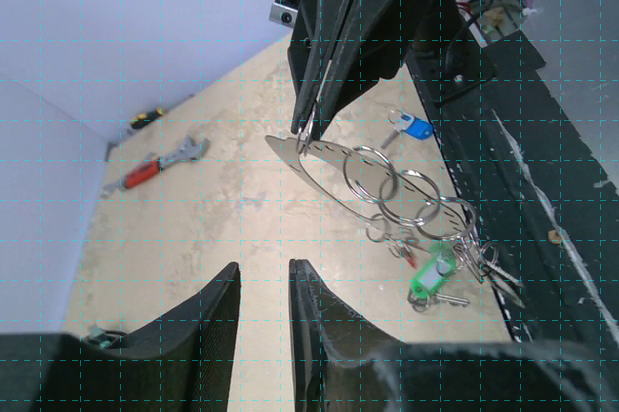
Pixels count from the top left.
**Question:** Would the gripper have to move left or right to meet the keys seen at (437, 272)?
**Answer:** right

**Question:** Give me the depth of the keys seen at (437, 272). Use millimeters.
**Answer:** 352

